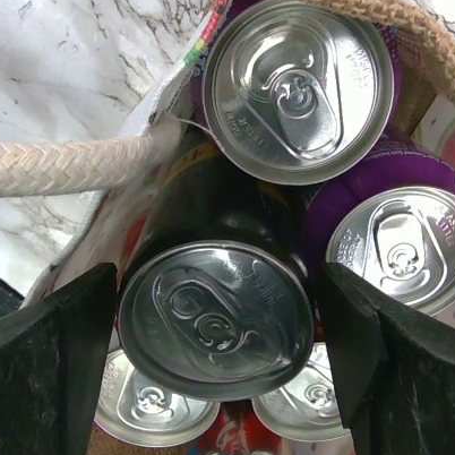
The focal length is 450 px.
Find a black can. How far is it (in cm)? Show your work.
Position in the image: (216, 320)
Opposite edges: (138, 241), (311, 310)
Size in pixels = sqrt((311 - 138)**2 + (310 - 241)**2) = 186 px
True size ~ 5.0 cm
Depth = focal length * true size / size in pixels = 450 * 5.0 / 186 = 12.1 cm
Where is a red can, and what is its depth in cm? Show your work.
Position in the image: (239, 447)
Opposite edges: (192, 443), (291, 443)
Size in pixels = 291 - 192 = 99 px
True size ~ 4.3 cm
Depth = focal length * true size / size in pixels = 450 * 4.3 / 99 = 19.5 cm
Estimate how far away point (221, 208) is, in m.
0.12
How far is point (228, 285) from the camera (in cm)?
11.5
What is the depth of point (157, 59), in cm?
23.2
